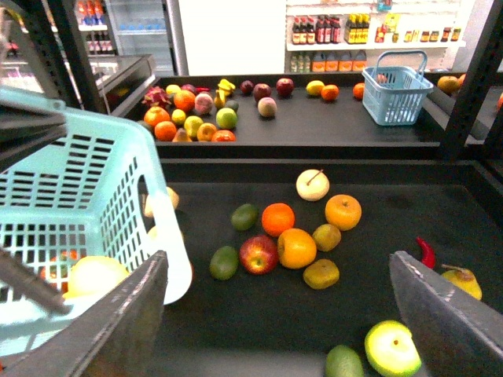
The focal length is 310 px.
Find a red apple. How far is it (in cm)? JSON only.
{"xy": [259, 254], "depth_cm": 65.4}
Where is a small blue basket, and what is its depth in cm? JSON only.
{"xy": [390, 95], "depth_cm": 116.1}
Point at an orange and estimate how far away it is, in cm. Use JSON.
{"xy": [295, 248], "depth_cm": 66.6}
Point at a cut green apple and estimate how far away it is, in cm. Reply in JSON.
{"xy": [390, 349], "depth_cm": 48.3}
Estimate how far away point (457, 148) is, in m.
0.890
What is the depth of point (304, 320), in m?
0.590
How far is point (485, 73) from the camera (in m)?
0.752
